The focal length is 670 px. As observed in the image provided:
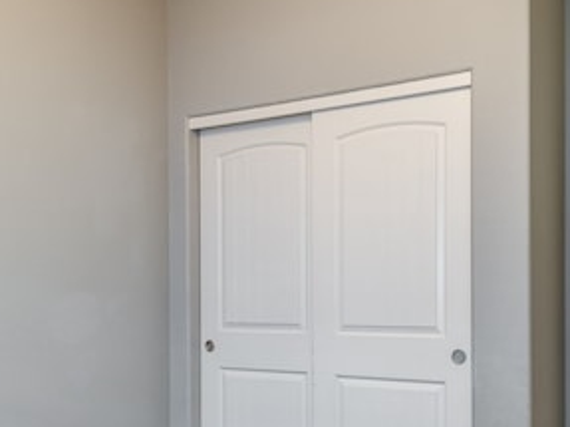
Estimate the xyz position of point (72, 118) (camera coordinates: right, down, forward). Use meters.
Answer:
(-0.89, -0.39, 3.04)

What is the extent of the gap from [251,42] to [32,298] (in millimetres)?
1522

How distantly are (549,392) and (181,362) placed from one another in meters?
1.76

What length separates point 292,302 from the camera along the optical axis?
311 cm

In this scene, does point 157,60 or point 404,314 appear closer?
point 404,314

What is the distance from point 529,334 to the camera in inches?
95.9

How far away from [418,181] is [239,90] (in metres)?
1.04

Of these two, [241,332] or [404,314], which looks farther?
[241,332]

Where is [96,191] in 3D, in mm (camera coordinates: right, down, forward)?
(-823, -81, 3110)

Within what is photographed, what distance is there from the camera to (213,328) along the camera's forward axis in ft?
11.0

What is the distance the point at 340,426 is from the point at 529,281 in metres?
1.05

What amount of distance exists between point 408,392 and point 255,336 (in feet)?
2.76

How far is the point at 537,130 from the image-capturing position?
262 centimetres

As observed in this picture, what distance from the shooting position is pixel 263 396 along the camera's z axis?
10.3 ft

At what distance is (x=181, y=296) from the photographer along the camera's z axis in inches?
134

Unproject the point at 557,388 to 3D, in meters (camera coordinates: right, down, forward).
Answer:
(1.19, 0.76, 2.78)

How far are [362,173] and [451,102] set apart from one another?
1.57ft

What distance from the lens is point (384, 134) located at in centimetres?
289

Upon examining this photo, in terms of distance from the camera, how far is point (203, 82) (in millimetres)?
3457

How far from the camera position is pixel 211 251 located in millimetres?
3413
